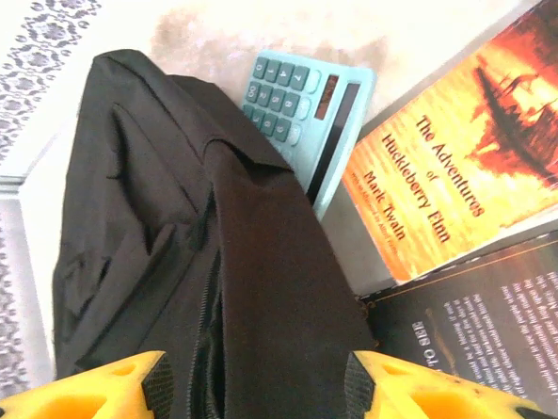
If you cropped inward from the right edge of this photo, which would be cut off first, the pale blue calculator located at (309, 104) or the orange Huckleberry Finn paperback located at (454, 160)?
the orange Huckleberry Finn paperback
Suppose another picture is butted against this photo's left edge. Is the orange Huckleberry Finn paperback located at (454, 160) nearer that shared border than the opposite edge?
no
